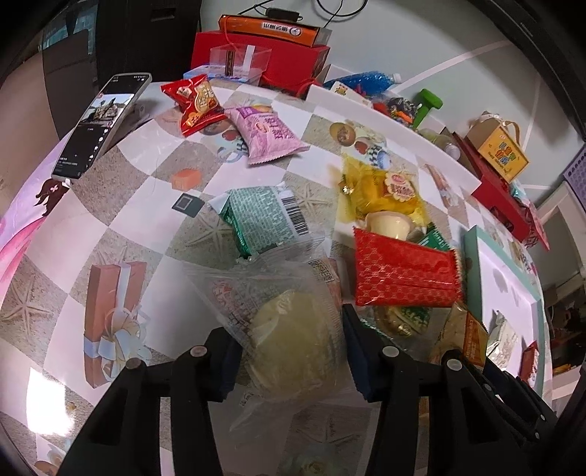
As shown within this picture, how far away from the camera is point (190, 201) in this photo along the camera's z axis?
0.177 m

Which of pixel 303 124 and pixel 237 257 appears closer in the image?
pixel 237 257

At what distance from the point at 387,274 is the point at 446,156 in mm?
353

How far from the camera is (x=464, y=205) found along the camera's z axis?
310 millimetres

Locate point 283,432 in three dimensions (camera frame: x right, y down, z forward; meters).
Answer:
(-0.005, 0.118, 0.113)

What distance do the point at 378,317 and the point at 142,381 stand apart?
16.4 centimetres

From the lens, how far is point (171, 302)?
0.136m

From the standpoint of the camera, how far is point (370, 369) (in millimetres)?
69

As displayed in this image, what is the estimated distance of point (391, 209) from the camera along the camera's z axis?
20.4 cm

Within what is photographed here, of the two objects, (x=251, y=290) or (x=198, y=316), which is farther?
(x=198, y=316)

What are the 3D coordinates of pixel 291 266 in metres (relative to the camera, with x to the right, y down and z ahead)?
(0.000, 0.007, 0.105)

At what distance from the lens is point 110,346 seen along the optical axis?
0.353ft

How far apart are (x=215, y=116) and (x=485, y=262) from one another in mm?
443

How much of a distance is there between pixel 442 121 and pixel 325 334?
75.8 cm

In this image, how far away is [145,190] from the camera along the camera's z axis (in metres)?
0.168

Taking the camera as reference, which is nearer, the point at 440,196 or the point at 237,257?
the point at 237,257

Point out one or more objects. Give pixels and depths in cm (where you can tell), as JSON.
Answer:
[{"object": "small red packet", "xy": [198, 103], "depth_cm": 19.7}, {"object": "green barcode packet", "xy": [264, 216], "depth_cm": 15.3}, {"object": "yellow bag", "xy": [381, 194], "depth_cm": 19.1}, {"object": "pink packet", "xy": [267, 136], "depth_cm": 19.8}, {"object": "phone", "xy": [99, 125]}, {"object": "red patterned wrapper", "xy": [403, 275], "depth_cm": 15.9}]

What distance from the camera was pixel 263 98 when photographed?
272 mm
